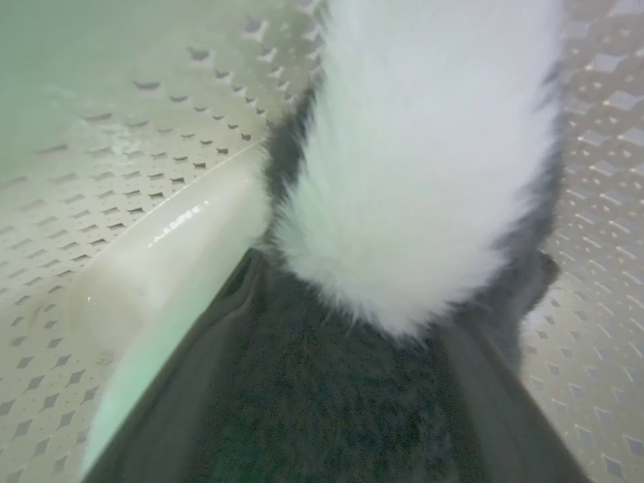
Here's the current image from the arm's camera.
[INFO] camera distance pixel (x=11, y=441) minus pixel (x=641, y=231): 4.3 centimeters
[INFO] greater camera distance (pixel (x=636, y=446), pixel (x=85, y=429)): pixel (x=85, y=429)
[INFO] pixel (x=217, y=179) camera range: 16.2 centimeters
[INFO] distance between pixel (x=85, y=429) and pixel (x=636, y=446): 26.0 centimeters
